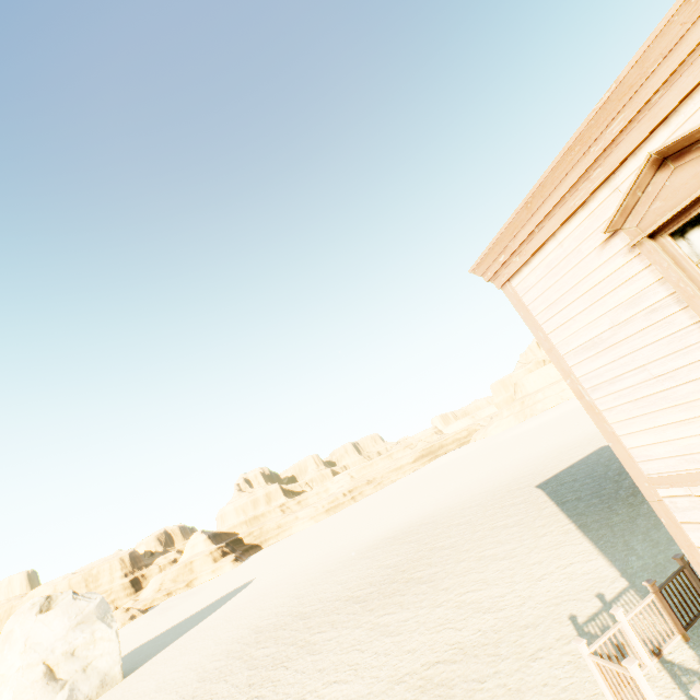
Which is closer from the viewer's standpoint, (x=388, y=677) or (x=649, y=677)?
(x=649, y=677)

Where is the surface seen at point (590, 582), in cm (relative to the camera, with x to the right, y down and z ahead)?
(663, 642, 967)

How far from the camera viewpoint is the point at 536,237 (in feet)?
14.3

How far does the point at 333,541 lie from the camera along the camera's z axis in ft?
134

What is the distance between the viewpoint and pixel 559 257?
13.9 ft

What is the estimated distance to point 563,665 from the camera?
7.28m

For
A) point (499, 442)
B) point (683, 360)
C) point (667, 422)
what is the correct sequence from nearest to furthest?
point (683, 360) < point (667, 422) < point (499, 442)

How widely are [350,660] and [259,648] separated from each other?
8.10 metres

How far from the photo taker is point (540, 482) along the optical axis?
22719 millimetres

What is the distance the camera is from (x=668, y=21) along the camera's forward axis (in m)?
2.67

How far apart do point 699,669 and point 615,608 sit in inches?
48.7

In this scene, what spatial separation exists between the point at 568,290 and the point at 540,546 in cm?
1316

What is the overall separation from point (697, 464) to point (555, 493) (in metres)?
18.4

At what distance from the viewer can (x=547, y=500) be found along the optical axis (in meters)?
18.5

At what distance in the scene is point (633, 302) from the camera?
12.0ft

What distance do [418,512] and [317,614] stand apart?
1763 centimetres

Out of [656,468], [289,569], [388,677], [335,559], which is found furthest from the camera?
[289,569]

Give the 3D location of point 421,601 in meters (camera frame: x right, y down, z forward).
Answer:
(2.79, 9.77, 13.62)

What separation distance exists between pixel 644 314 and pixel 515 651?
9004 mm

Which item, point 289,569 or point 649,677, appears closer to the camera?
point 649,677

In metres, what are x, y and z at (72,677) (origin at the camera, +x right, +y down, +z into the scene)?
(-17.45, 20.62, 22.03)

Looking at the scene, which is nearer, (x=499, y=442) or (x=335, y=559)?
(x=335, y=559)

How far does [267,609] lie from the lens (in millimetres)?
23859
